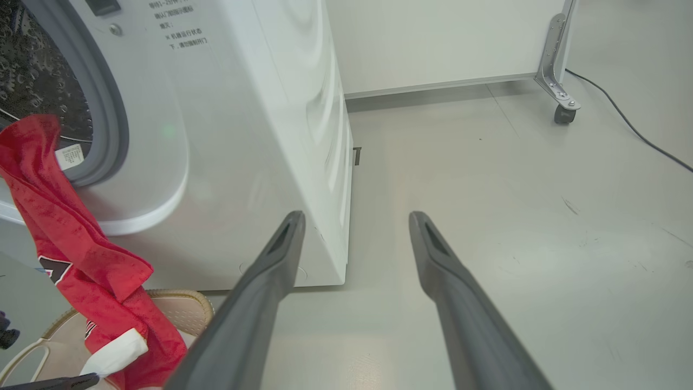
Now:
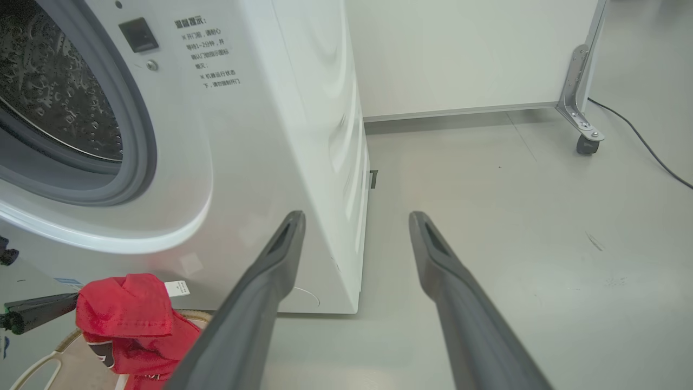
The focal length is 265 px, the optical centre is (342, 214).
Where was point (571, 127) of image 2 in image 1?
[549, 97]
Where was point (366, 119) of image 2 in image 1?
[347, 96]
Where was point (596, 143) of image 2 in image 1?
[573, 112]
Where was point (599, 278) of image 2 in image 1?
[574, 241]
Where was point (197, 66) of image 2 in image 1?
[161, 26]
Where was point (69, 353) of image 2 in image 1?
[55, 340]
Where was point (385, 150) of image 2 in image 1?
[369, 127]
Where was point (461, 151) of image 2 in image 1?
[442, 125]
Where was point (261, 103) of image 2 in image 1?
[231, 65]
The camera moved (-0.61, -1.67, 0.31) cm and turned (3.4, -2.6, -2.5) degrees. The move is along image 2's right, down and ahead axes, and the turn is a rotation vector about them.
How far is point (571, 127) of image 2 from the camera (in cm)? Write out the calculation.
In image 1: (549, 97)
Lens distortion: too large to triangulate
Estimated depth ~ 72.7 cm
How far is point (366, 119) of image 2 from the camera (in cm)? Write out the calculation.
In image 1: (347, 96)
Lens distortion: small
Corrected for the turn = (347, 96) rotated by (-3.4, 2.6, 2.5) degrees = (363, 115)
Parallax in y = 115 - 119 = -4 px, too small to triangulate
Estimated depth ~ 82.8 cm
